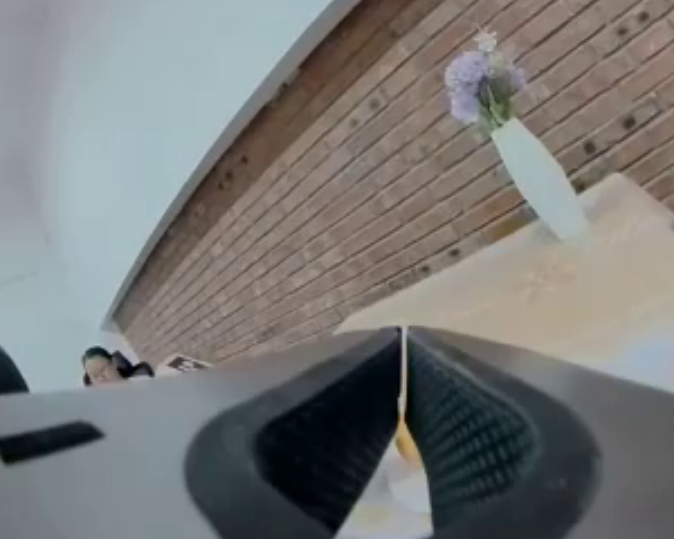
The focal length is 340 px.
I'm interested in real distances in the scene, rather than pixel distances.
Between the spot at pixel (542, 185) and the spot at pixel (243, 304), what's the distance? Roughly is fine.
141 cm.

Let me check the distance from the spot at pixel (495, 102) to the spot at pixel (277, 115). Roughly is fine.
80 cm.

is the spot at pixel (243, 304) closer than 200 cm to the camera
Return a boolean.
True

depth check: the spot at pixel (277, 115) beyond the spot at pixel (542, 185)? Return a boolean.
True

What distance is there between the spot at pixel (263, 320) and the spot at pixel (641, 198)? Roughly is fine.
145 cm.

